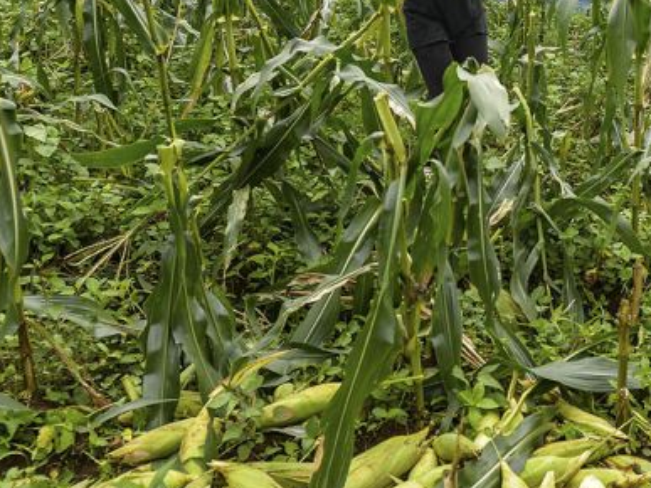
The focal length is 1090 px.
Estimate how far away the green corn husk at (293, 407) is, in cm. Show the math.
Endpoints: (257, 419), (339, 389)
Real size ≈ 24.2 cm
Size in pixels = √((339 - 257)² + (419 - 389)²) = 87 px
Depth = focal length · real size / size in pixels = 1090 · 24.2 / 87 = 303.2 cm
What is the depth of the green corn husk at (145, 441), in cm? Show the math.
Endpoints: (109, 455), (192, 424)
Real size ≈ 23.3 cm
Size in pixels = √((192 - 109)² + (455 - 424)²) = 89 px
Depth = focal length · real size / size in pixels = 1090 · 23.3 / 89 = 285.4 cm
